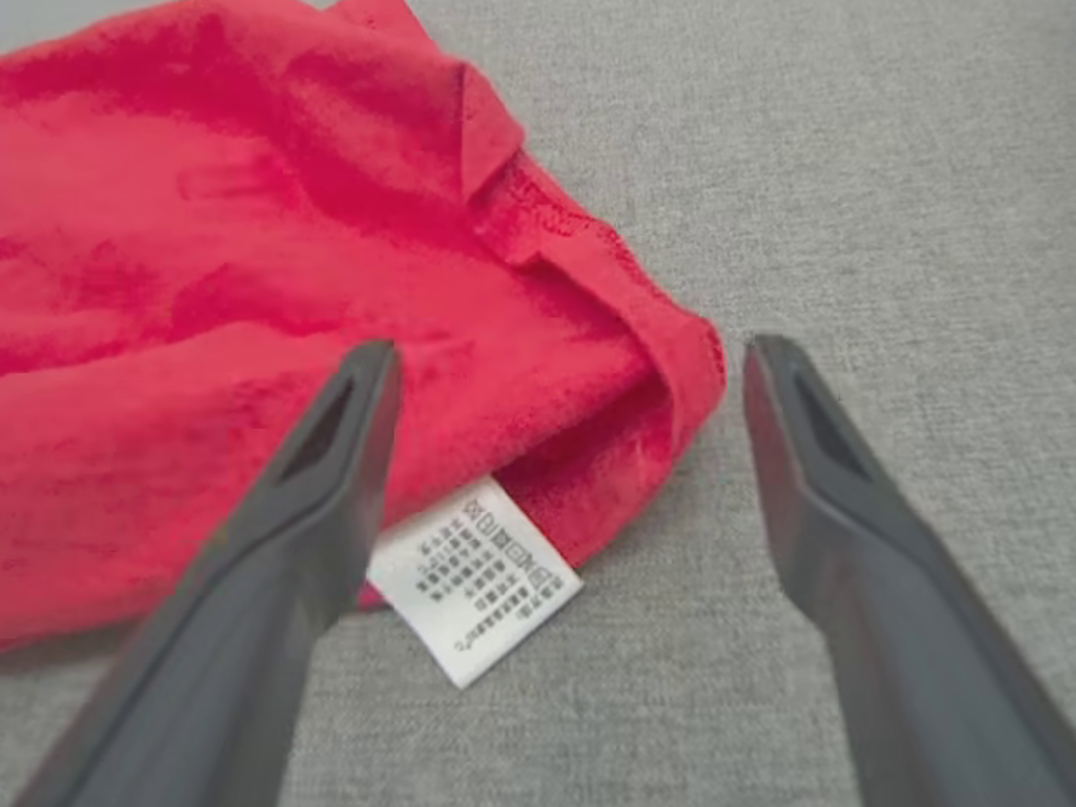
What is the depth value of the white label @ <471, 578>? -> Roughly 5.4 in.
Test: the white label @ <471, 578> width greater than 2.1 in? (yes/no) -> No.
